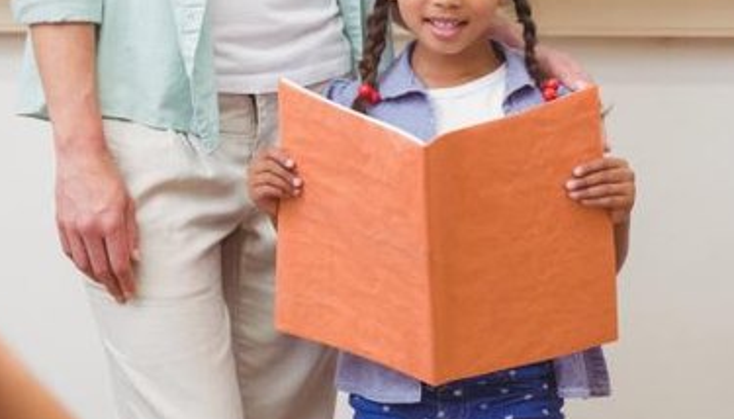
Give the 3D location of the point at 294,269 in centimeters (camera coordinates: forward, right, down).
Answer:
(194, -8, 7)

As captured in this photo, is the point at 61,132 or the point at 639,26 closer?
the point at 61,132

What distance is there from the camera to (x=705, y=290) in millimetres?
2699

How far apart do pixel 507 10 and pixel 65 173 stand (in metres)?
0.77

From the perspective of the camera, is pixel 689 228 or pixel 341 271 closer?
pixel 341 271

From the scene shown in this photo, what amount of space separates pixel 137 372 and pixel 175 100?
344mm

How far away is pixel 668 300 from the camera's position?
2705 millimetres

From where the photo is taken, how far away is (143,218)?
2.02m

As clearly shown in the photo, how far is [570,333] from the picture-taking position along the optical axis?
1901 mm

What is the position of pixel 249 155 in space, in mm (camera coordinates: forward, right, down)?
(2065, -147, -67)

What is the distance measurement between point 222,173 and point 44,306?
961 millimetres

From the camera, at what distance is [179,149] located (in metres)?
2.01

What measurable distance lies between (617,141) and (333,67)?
2.34 feet

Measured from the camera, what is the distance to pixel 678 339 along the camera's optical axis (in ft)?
8.92

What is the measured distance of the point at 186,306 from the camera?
2.04 metres

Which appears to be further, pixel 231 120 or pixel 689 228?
pixel 689 228

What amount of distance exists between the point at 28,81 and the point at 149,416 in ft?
1.46

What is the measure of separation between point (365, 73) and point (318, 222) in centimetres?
26

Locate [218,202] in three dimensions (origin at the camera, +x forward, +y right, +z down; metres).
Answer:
(2.05, -0.18, -0.01)

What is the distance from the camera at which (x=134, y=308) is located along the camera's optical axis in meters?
2.04

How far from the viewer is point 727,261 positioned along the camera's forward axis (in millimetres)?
2684
